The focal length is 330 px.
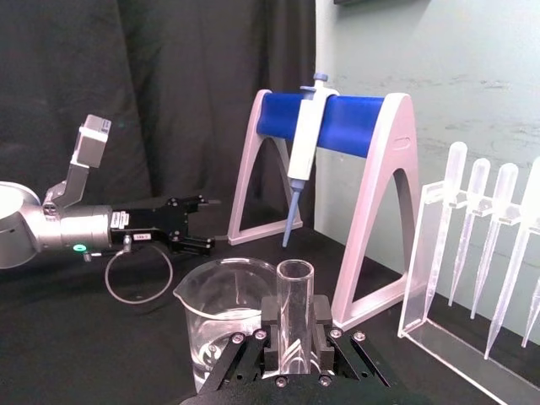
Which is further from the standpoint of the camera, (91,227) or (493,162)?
(493,162)

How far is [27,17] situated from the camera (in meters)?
0.635

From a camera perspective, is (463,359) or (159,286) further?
(159,286)

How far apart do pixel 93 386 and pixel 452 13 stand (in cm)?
84.5

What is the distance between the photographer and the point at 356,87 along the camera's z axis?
0.883m

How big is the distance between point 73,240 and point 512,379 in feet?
1.665

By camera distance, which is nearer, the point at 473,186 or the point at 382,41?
the point at 473,186

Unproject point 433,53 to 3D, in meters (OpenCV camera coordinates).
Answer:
(0.349, -0.319, 0.701)

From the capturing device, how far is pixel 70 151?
74.7cm

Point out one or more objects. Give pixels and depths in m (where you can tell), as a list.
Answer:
- beaker (222,323)
- tube (295,315): 0.140 m

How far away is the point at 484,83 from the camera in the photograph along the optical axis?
0.633m

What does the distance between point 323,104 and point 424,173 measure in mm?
456

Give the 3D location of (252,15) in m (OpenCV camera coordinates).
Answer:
(-0.043, -0.481, 0.846)

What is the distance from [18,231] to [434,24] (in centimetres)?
81.3

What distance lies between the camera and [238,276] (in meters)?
0.338

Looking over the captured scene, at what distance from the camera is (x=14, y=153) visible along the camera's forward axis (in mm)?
696

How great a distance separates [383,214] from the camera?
90.9 cm

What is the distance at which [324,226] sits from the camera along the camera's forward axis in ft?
3.677
